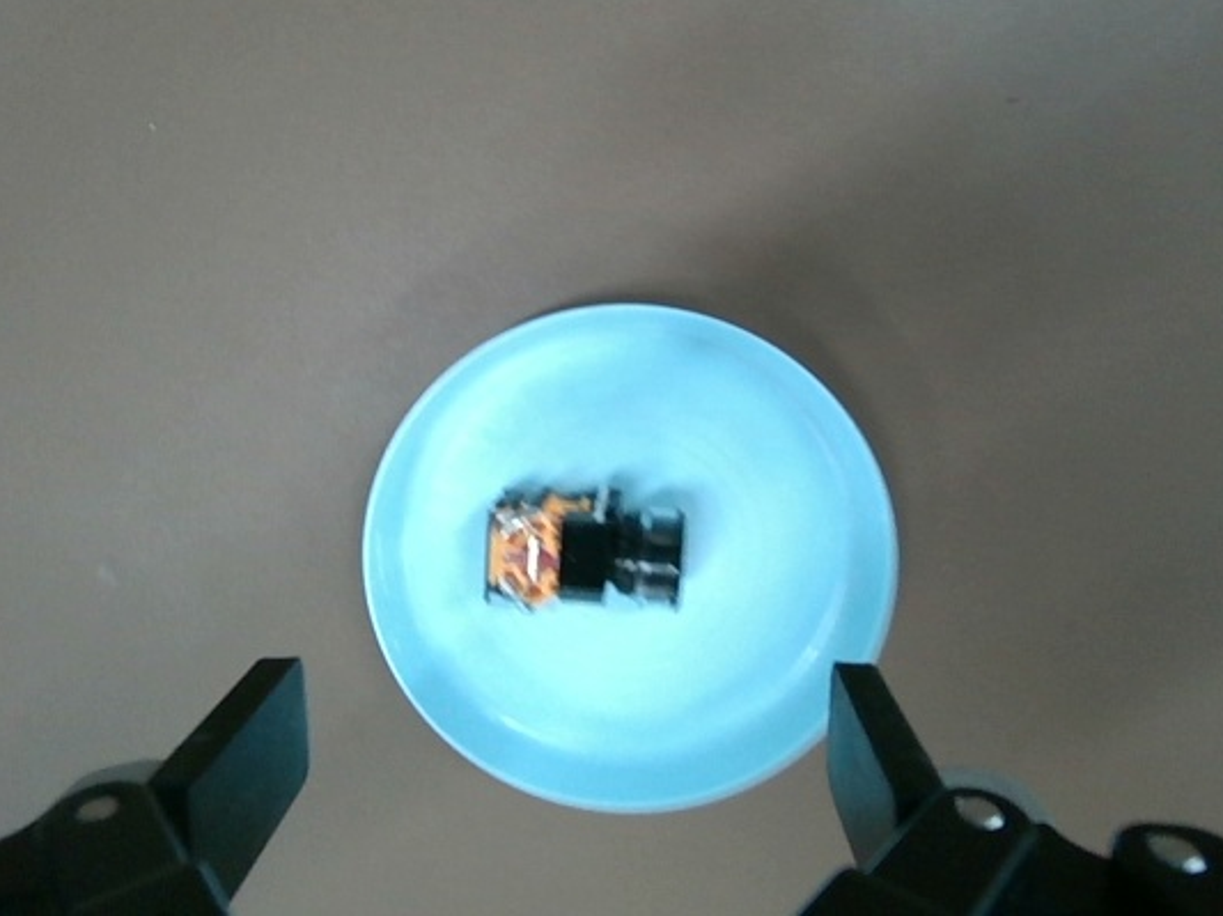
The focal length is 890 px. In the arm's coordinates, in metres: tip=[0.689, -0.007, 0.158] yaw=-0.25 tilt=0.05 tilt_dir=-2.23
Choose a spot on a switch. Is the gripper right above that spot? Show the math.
Switch: at (581, 549)
Going straight down, the gripper lands at: (599, 502)
Gap right in the image ≈ -0.006 m
Gap up in the image ≈ -0.014 m
Image right, in the arm's axes = (cos(yaw), sin(yaw)) = (cos(-0.25), sin(-0.25)) = (0.969, -0.247)
Image up, in the arm's axes = (-sin(yaw), cos(yaw)) = (0.247, 0.969)
Move = gap right × image right + gap up × image up = -0.006 × (0.969, -0.247) + (-0.014) × (0.247, 0.969) = (-0.009, -0.012) m
Goal = tip + move = (0.689, -0.007) + (-0.009, -0.012) = (0.680, -0.019) m
Length of the move = √((-0.009)² + (-0.012)²) = 0.015 m
Lined up (within 0.02 m)? 0.015 < 0.02, so yes
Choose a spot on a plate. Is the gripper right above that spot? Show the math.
Plate: at (639, 712)
Going straight down, the gripper lands at: (599, 502)
Gap right in the image ≈ 0.012 m
Gap up in the image ≈ -0.086 m
Image right, in the arm's axes = (cos(yaw), sin(yaw)) = (cos(-0.25), sin(-0.25)) = (0.969, -0.247)
Image up, in the arm's axes = (-sin(yaw), cos(yaw)) = (0.247, 0.969)
Move = gap right × image right + gap up × image up = 0.012 × (0.969, -0.247) + (-0.086) × (0.247, 0.969) = (-0.010, -0.086) m
Goal = tip + move = (0.689, -0.007) + (-0.010, -0.086) = (0.679, -0.093) m
Length of the move = √((-0.010)² + (-0.086)²) = 0.087 m
Lined up (within 0.02 m)? 0.087 ≥ 0.02, so no
